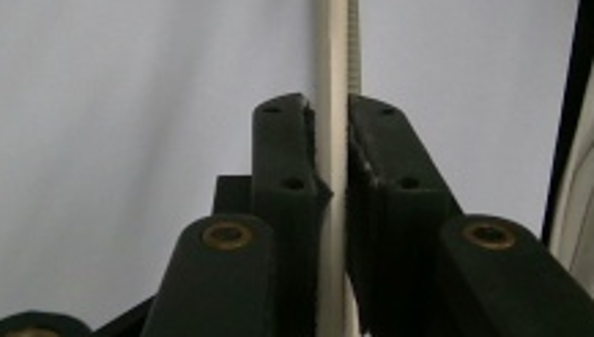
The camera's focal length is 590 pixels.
Operator: Which of the surface at 102,69 and the surface at 431,327 is at the front, depth-wise?
Robot: The surface at 431,327
Operator: How far is the surface at 97,100 from where the picture was taken?
Robot: 139 millimeters
Operator: Which is at less depth: the surface at 365,256 or the surface at 132,15?
Robot: The surface at 365,256
